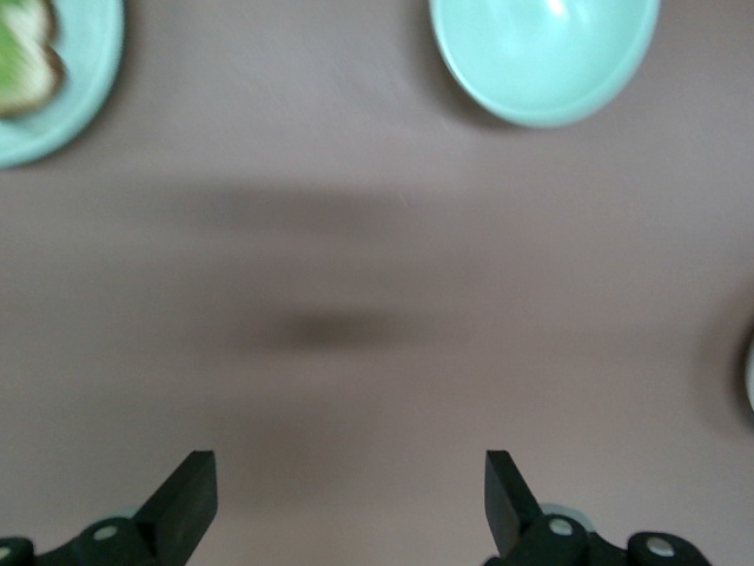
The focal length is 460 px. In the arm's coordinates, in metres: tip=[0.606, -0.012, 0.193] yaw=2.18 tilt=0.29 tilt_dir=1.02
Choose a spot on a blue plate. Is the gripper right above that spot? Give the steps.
Blue plate: at (87, 44)
Where the gripper would land: (335, 281)
Offset right in the picture ≈ -0.141 m
Offset up in the picture ≈ 0.164 m
Picture right, in the arm's axes = (cos(yaw), sin(yaw)) = (cos(2.18), sin(2.18)) = (-0.572, 0.820)
Picture up, in the arm's axes = (-sin(yaw), cos(yaw)) = (-0.820, -0.572)
Move = offset right × picture right + offset up × picture up = -0.141 × (-0.572, 0.820) + 0.164 × (-0.820, -0.572) = (-0.054, -0.209) m
Goal = tip + move = (0.606, -0.012) + (-0.054, -0.209) = (0.552, -0.221) m
Distance to move = √((-0.054)² + (-0.209)²) = 0.216 m
Lined up (within 0.02 m)? 0.216 ≥ 0.02, so no
